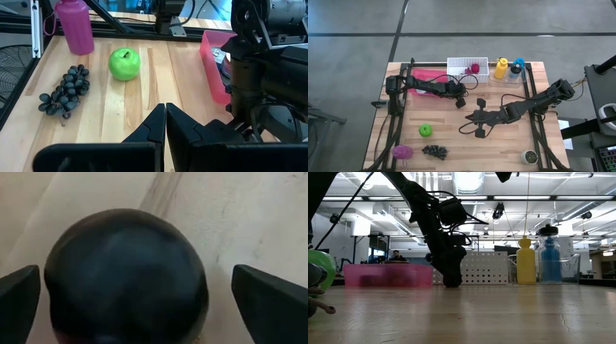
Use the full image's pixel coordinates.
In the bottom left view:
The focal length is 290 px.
Determine the left-right offset of the dark round fruit near (126,293) from the fingertips. (Unit: centimeters) Use signs: + is left.
+0.6
Quick one: depth of the dark round fruit near (126,293), in centimeters?
8.5
